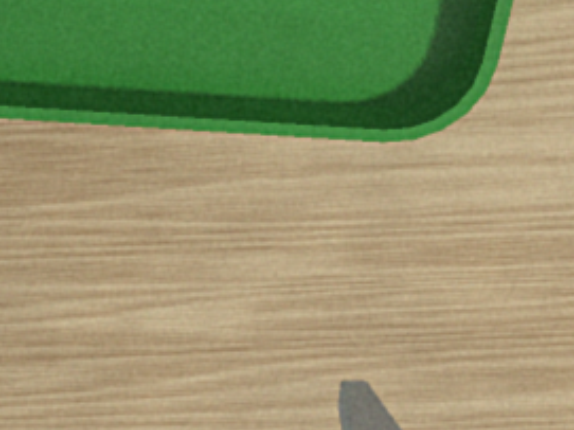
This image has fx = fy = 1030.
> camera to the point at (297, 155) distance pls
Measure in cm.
Approx. 39.8 cm.
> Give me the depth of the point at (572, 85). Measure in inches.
Approx. 15.2 in.
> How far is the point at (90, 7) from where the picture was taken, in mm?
Approx. 353 mm.
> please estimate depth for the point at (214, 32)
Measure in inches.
Approx. 14.2 in.
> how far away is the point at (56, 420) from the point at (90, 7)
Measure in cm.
Approx. 21.3 cm.
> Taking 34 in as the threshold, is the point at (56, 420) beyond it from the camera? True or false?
False.
